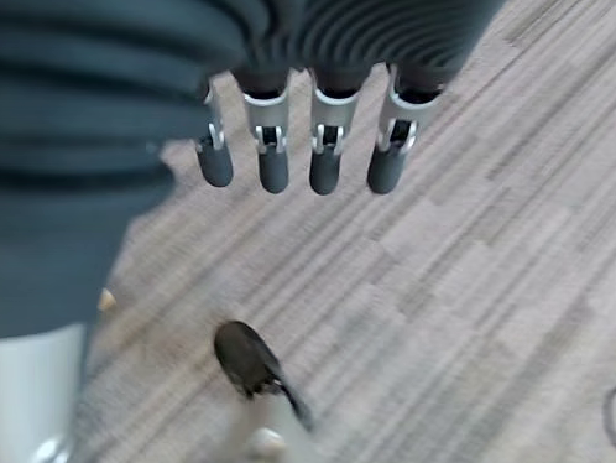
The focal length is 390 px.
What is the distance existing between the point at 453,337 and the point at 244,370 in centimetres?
31.7

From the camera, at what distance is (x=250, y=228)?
2.042 feet

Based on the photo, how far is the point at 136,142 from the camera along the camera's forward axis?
6.7 centimetres

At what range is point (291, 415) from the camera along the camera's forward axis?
36.2 centimetres

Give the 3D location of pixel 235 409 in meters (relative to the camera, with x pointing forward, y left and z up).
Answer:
(0.537, 0.102, -0.250)

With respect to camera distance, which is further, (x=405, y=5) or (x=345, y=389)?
(x=345, y=389)

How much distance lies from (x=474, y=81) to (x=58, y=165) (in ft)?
2.670

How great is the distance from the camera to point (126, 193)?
0.067 meters

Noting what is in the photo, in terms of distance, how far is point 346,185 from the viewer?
66.0 centimetres

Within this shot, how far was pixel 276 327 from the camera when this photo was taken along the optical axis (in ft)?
1.891

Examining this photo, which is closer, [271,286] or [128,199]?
[128,199]

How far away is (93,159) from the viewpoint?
6.3 centimetres

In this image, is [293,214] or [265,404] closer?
[265,404]

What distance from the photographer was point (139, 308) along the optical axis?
1.878 feet

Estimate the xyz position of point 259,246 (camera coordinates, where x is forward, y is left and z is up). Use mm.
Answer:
(613, 78, -25)

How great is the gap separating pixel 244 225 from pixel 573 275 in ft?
1.722

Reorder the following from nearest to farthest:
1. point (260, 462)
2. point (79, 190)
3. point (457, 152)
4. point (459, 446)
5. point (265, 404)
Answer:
point (79, 190), point (260, 462), point (265, 404), point (459, 446), point (457, 152)

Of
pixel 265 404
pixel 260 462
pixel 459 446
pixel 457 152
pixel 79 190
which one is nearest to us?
pixel 79 190

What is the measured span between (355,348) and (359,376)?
0.040 meters

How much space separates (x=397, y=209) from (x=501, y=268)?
0.184m

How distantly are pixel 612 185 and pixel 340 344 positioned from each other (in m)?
0.535

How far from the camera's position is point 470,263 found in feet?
2.075

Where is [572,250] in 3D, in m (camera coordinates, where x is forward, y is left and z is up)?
(0.651, -0.420, -0.031)
